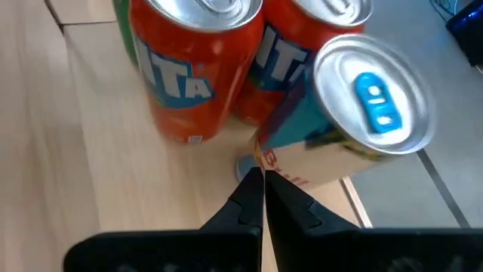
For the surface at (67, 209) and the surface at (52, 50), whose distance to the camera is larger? the surface at (52, 50)
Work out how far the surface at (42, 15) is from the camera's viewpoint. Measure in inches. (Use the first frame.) 10.2 inches
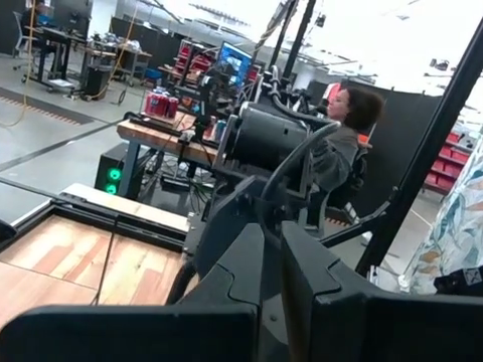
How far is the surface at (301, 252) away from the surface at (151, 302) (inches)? 22.2 inches
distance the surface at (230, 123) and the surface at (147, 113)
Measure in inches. 70.6 inches
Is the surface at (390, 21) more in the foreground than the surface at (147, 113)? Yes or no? no
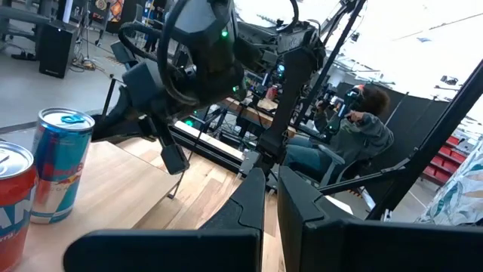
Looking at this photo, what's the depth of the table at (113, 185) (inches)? 16.2 inches
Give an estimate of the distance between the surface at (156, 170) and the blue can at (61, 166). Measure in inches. 9.6 inches
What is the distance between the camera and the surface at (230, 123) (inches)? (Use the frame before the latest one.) 11.4 inches
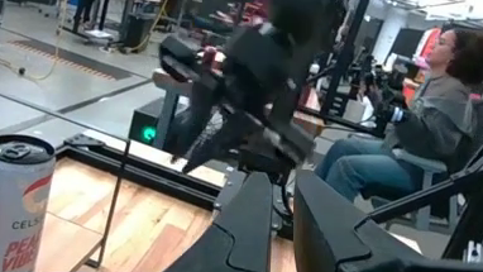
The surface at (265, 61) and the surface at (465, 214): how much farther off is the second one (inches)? 13.3 inches
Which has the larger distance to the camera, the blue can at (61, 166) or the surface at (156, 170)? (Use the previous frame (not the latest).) the surface at (156, 170)
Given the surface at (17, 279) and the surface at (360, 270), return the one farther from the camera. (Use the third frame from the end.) the surface at (360, 270)
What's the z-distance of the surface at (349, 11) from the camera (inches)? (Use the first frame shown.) 4.9 inches
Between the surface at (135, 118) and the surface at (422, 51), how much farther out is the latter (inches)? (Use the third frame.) 157.4 inches
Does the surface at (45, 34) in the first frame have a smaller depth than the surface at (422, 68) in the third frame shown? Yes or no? yes
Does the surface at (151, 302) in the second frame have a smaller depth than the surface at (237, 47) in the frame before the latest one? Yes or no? no
